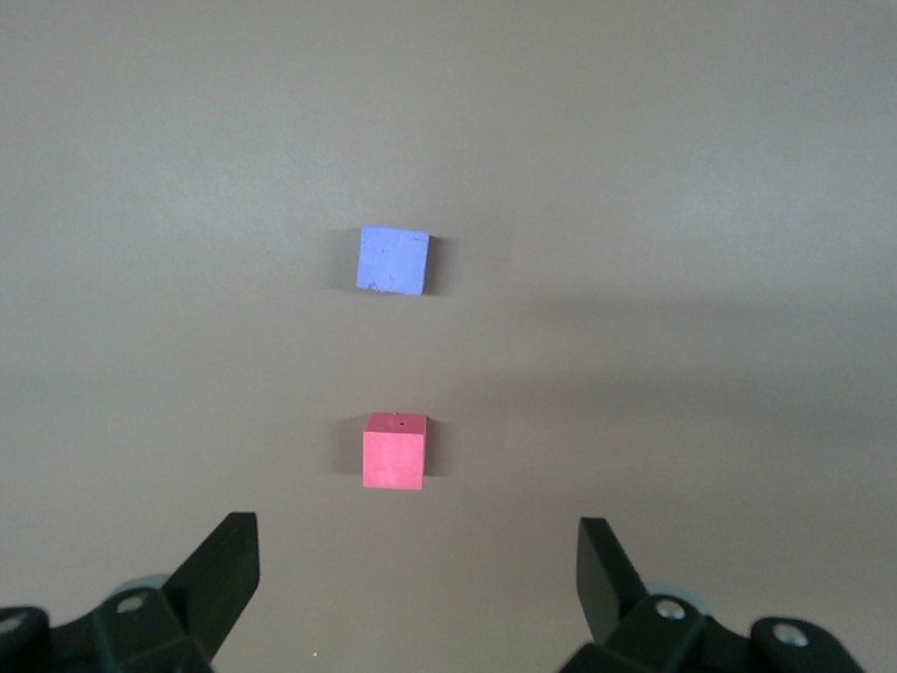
Q: Do you know how far the fingertips are from the purple-blue cube at (394, 253)? In millimeters, please.
A: around 371 mm
Q: Do you know how far the fingertips are from the pinkish-red cube at (394, 435)? In millimeters, please.
A: around 376 mm
